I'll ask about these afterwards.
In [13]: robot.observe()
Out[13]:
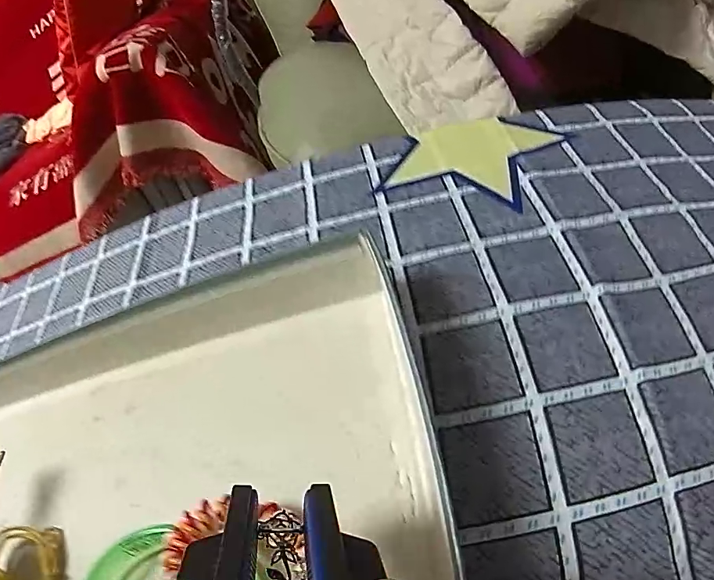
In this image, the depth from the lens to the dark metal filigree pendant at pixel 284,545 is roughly 12.7 cm.
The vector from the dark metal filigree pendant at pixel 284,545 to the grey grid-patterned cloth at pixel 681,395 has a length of 15.1 cm.
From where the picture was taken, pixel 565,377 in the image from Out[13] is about 16.5 cm away.
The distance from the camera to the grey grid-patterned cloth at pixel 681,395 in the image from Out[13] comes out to 14.7 cm.
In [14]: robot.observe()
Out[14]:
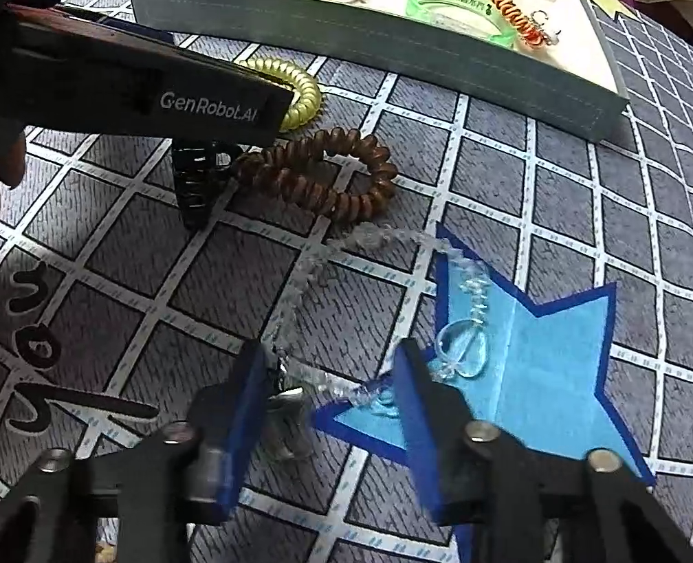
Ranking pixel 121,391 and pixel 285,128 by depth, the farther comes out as pixel 285,128.
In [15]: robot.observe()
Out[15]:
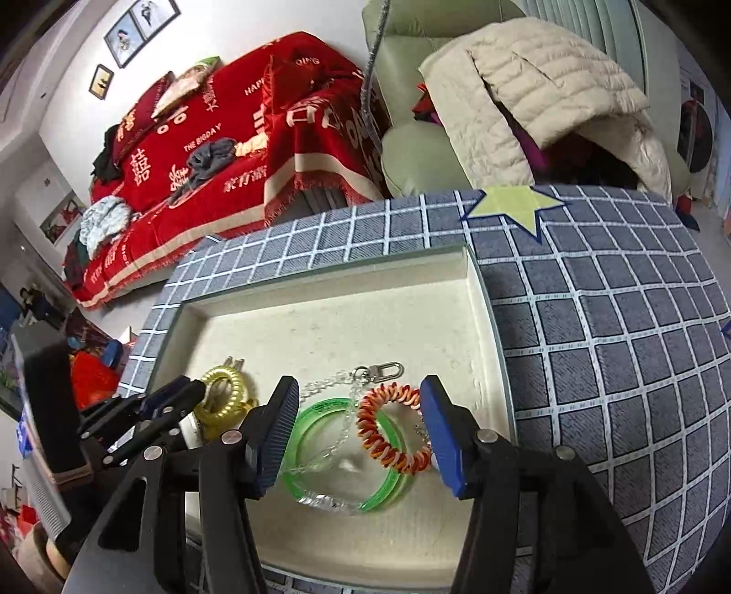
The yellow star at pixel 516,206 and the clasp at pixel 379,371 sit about 21.8 cm from each other.
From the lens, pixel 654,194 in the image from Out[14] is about 19.0 cm away.
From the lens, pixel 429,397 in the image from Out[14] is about 9.6 cm away.
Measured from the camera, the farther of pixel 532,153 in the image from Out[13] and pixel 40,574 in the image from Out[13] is pixel 532,153 in the image from Out[13].
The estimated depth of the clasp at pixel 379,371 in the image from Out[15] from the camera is 18.8 cm.
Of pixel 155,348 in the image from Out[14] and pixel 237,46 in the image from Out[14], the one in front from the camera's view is pixel 155,348 in the image from Out[14].
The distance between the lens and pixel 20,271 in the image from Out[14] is 13.0 cm.
